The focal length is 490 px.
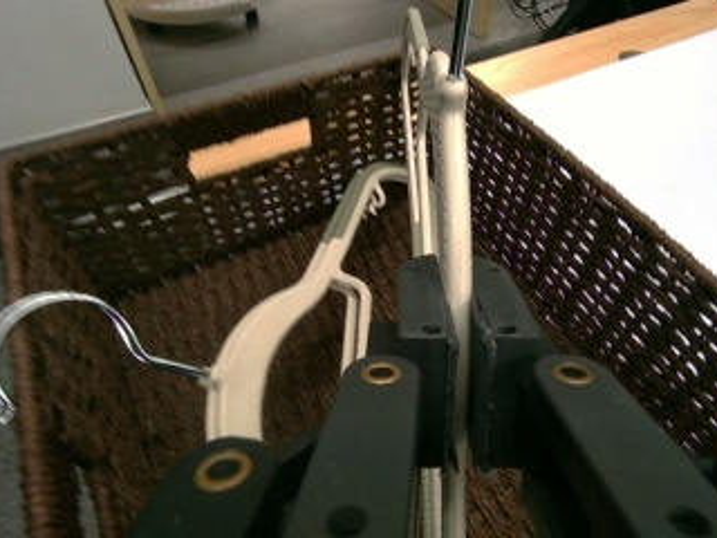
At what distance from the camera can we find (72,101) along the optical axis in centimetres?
127.1

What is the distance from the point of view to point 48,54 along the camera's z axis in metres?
1.172

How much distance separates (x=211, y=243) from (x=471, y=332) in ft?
0.963

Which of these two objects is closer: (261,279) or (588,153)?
(261,279)

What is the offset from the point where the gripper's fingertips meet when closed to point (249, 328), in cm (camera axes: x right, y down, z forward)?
(-7.1, 2.1, 12.7)

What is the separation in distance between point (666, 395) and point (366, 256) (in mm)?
208

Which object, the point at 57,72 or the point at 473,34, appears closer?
the point at 57,72

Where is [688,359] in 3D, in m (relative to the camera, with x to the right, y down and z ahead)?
(0.159, 0.044, 0.220)

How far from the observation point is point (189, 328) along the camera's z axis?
326 millimetres

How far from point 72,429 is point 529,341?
0.618 ft

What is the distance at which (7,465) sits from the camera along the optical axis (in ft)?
3.200

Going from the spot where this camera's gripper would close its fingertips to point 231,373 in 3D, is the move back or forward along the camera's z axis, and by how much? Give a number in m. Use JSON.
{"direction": "forward", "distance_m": 0.112}

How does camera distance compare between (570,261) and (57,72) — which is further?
(57,72)

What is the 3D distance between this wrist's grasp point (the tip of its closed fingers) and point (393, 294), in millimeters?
225

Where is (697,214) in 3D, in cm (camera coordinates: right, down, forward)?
(28.7, -4.7, 38.6)

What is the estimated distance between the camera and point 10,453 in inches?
38.89

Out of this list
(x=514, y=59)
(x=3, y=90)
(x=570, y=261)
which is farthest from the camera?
(x=3, y=90)

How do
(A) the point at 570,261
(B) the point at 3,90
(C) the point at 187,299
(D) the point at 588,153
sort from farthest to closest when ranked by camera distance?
(B) the point at 3,90 → (D) the point at 588,153 → (C) the point at 187,299 → (A) the point at 570,261

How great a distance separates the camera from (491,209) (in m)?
0.333

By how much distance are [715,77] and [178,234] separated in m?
0.585

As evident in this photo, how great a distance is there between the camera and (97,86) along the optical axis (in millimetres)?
1271

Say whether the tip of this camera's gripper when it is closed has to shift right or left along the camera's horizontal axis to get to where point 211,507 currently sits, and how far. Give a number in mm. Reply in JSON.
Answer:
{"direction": "left", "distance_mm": 35}

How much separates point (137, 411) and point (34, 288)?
0.340 ft

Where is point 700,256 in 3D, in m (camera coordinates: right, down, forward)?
(0.269, -0.010, 0.359)

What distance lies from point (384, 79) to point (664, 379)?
247 mm

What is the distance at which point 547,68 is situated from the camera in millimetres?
560

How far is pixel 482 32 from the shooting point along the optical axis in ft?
5.743
